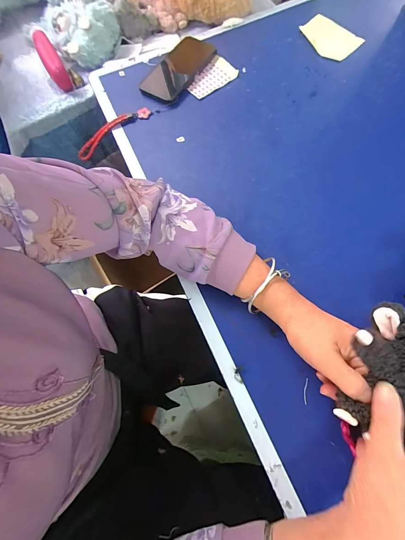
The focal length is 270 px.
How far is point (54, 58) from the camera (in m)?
0.531
